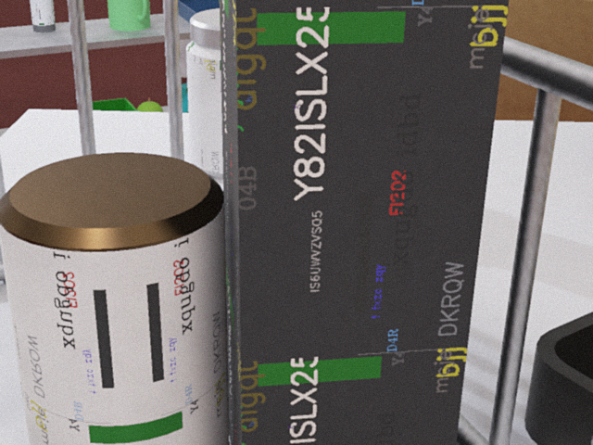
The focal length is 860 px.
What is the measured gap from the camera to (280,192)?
0.228 m

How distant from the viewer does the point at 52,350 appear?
24.3cm

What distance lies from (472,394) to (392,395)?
118 millimetres

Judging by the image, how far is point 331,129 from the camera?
223mm

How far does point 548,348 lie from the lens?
0.335 meters

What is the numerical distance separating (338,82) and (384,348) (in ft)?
0.271

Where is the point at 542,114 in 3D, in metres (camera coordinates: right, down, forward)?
(0.073, -0.032, 0.255)

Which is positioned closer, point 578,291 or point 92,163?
point 92,163

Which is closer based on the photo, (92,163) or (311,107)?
(311,107)

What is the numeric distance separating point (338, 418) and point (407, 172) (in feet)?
0.267

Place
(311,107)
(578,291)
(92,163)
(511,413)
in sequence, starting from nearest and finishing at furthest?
(311,107) < (92,163) < (511,413) < (578,291)

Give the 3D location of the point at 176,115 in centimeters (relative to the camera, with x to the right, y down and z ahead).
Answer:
(-6.2, -5.6, 44.9)

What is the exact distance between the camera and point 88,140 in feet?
1.426

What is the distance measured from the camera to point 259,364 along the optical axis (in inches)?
9.86

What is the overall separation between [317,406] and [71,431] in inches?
2.87

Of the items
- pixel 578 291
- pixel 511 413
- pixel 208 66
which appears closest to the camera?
pixel 511 413

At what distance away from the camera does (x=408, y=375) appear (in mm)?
260

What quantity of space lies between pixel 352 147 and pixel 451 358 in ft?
0.249

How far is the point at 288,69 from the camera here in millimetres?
215

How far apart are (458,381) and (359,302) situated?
0.144 ft

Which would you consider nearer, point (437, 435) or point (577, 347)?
point (437, 435)

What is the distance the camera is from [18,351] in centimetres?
25.9

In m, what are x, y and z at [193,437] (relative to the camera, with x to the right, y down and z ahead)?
(-0.032, 0.066, 0.265)
